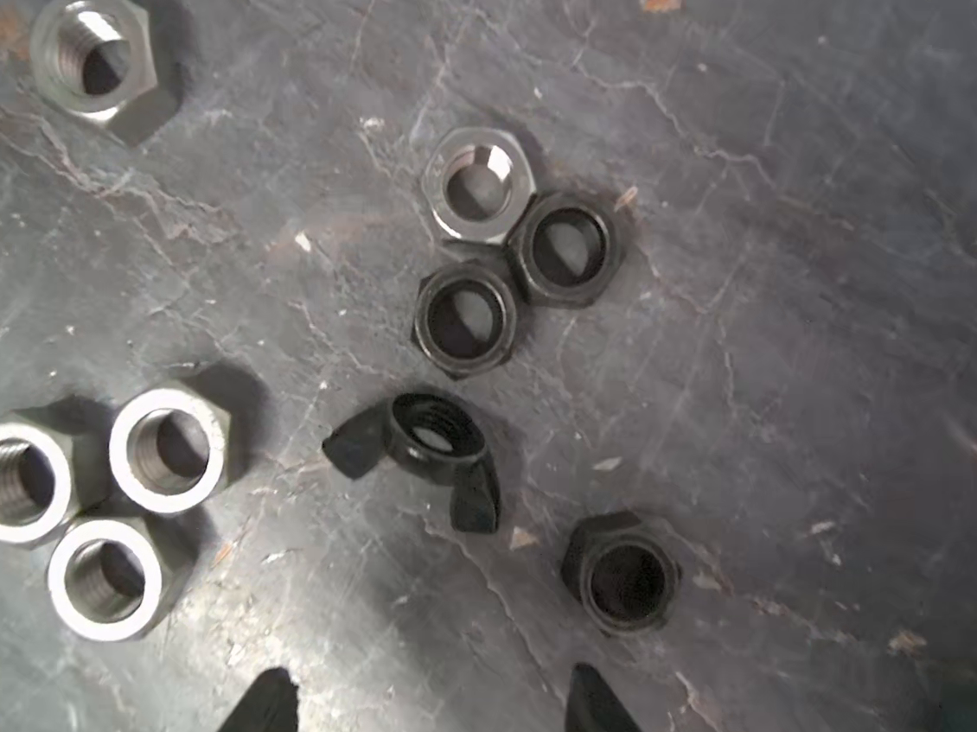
In standard image coordinates, is the x value of the large silver nut near (107, 74) greater than half the image width?
no
Looking from the camera, where would a wedge on the black nut near (620, 571) stop it from drifting sideways into the small silver nut near (170, 474), right or left?
left
Leave the leftmost of the two items and take the other. Which one gets taken, the small silver nut near (170, 474) or the black nut near (620, 571)?
the black nut
If pixels are streamed from the bottom row upward, does the black nut near (620, 571) arrive after the large silver nut near (107, 74)?
no
Rotating the picture 90 degrees counterclockwise, which would sit farther right, the small silver nut near (170, 474) or the large silver nut near (107, 74)?
the small silver nut
